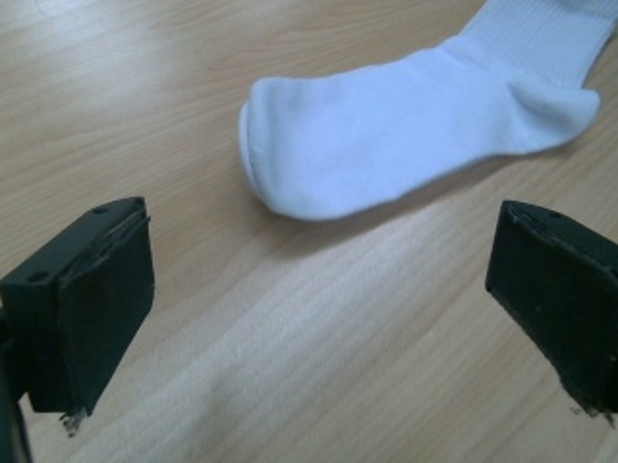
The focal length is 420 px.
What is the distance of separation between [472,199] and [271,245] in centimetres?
9.8

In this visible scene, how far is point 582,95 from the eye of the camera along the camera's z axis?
21.0 centimetres

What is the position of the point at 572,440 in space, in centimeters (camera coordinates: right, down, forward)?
(9.2, 7.3, 14.9)

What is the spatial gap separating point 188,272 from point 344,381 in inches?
2.95

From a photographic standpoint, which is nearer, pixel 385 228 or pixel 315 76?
pixel 385 228

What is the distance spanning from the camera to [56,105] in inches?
8.41

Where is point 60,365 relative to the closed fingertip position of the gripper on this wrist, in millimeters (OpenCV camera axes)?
(-40, 26, -43)

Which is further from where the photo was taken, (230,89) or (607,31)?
(607,31)

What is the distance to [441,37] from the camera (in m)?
0.266

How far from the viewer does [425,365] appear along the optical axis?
0.159 meters

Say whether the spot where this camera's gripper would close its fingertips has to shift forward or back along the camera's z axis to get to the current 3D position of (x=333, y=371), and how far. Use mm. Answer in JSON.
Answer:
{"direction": "forward", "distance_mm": 47}

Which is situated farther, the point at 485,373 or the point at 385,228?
the point at 385,228

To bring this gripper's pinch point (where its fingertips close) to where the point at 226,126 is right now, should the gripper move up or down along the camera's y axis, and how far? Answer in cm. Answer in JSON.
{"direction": "up", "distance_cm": 4.9}

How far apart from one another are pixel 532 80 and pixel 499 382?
16.0cm

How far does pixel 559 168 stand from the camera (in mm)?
214

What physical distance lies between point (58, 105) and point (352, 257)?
6.76 inches

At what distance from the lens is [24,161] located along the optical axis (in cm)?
19.3

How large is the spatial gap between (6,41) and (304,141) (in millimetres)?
192

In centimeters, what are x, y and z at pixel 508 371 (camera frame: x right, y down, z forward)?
(7.5, 5.3, 16.0)

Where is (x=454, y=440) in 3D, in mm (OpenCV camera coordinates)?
(50, 72, 146)

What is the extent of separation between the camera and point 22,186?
7.33 inches

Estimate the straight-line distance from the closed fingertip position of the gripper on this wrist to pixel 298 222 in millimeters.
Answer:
79

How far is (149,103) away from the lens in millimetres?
219

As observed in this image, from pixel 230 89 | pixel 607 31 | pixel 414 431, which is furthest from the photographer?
pixel 607 31

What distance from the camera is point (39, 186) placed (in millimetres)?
187

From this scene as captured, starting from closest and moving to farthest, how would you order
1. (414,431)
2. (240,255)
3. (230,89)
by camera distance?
1. (414,431)
2. (240,255)
3. (230,89)

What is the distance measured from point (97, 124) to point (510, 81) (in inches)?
8.49
